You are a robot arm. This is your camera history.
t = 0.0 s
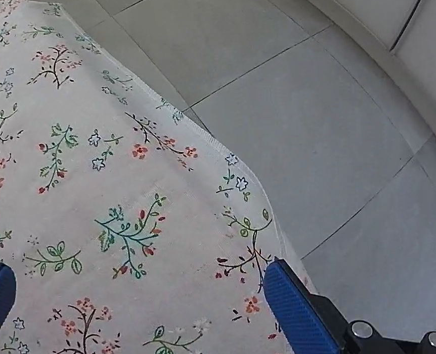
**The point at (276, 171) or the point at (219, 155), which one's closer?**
The point at (219, 155).

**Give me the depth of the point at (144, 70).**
0.536 meters.

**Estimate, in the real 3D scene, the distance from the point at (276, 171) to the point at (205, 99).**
0.169 meters.

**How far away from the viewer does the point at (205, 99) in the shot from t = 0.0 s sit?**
0.515 meters.

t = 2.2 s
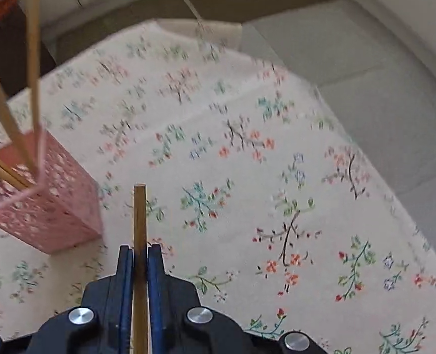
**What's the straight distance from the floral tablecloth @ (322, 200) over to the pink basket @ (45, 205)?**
0.229 meters.

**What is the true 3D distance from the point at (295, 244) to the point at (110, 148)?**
0.221 meters.

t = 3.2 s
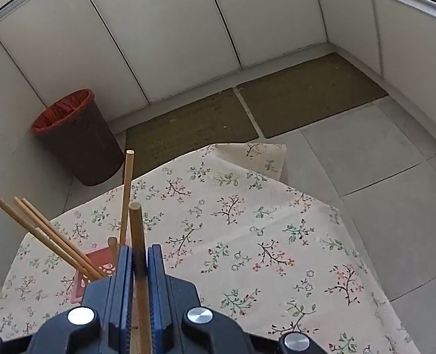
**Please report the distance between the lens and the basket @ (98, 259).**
0.363 meters.

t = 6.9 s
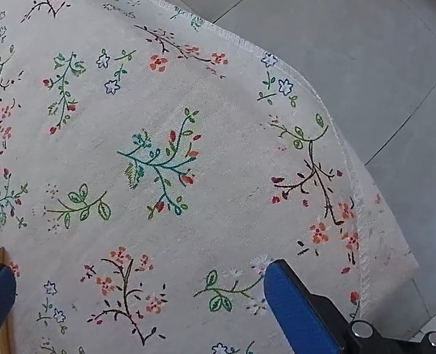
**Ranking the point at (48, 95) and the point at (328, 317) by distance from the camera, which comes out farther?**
The point at (48, 95).

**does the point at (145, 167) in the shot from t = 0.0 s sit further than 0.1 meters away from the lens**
Yes.

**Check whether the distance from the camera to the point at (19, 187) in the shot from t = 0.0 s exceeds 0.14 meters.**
Yes.

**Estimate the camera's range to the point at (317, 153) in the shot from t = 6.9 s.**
0.157 meters.

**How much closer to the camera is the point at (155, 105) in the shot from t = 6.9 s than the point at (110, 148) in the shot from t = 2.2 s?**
0.173 meters.

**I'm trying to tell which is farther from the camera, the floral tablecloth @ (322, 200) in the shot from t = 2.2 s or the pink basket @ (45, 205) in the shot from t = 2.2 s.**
The floral tablecloth.

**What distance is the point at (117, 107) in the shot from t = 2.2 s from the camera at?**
0.357 meters.

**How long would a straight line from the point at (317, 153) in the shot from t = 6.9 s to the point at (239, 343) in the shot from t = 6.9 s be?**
0.104 meters.

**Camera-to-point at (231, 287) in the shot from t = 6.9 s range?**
0.146 meters.

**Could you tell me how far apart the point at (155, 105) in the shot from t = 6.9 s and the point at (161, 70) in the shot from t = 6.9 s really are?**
0.020 meters.

